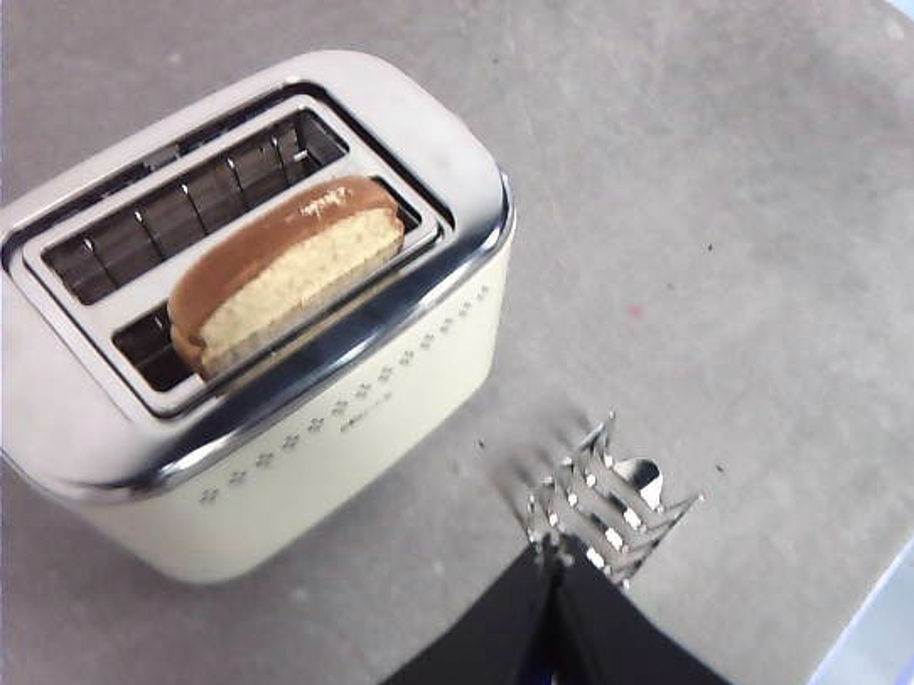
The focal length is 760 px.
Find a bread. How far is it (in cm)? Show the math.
Pixel: (306, 252)
Opposite edges: (173, 341), (389, 193)
Span in pixels = √((389 − 173)² + (341 − 193)²) = 262 px
Physical span ≈ 10.5 cm
Distance from the camera = focal length × physical span ÷ span in pixels = 760 × 10.5 ÷ 262 = 30.5 cm
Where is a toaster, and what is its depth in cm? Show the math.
Pixel: (204, 476)
Opposite edges: (15, 466), (480, 144)
Span in pixels = √((480 − 15)² + (466 − 144)²) = 566 px
Physical span ≈ 25.1 cm
Distance from the camera = focal length × physical span ÷ span in pixels = 760 × 25.1 ÷ 566 = 33.7 cm
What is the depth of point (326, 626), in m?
0.457
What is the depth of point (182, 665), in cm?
43.9
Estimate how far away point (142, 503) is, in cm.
30.8
